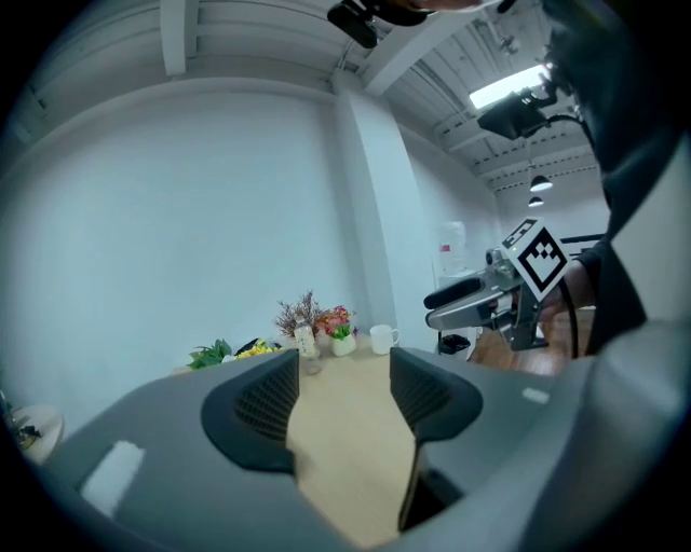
Prompt: Please report the distance between the lens and the spot at (432, 374). I need it in m. Format: JSON
Response: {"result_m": 0.06}

Prompt: which of the spot at (243, 334) and the spot at (333, 177) does the camera see from farther away
Format: JSON
Response: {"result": "spot at (333, 177)"}

Prompt: Range to the spot at (428, 342) in m? Format: JSON
Response: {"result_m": 1.25}

Prompt: What's the range from the camera to the spot at (289, 373) in m? Format: JSON
Response: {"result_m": 0.08}

